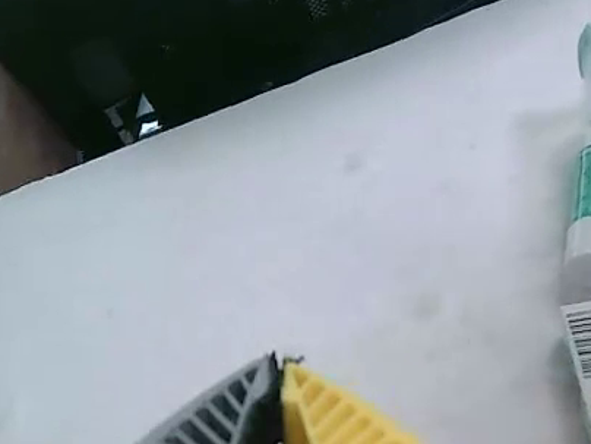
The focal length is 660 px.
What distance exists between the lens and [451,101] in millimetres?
397

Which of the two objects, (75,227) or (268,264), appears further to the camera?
(75,227)

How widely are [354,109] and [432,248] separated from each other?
15.1 centimetres

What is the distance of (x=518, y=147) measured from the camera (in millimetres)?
341

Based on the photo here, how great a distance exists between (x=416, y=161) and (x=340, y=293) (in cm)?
10.0

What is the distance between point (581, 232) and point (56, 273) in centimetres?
28.6

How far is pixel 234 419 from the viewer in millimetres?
117

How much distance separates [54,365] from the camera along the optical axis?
327 mm

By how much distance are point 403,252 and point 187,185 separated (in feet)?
0.552

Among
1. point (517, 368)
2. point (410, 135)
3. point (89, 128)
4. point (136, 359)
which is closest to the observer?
point (517, 368)

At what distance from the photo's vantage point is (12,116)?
1281 millimetres

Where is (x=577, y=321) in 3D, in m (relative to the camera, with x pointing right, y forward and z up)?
(0.103, 0.236, -0.036)

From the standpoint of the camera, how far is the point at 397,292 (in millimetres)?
289

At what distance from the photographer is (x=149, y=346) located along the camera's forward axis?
0.315m

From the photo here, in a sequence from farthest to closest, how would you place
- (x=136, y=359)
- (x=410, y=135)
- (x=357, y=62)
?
(x=357, y=62)
(x=410, y=135)
(x=136, y=359)

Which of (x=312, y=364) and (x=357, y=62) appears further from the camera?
(x=357, y=62)

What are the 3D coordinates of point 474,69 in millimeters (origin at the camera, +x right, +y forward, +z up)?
(112, 416, 95)

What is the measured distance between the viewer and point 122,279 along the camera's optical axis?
0.365m

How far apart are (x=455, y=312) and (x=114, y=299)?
7.18 inches

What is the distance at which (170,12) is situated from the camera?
1.773ft

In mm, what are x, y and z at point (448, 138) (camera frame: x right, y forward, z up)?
(85, 369, 46)

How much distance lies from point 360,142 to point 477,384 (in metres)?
0.191

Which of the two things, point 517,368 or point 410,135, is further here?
point 410,135
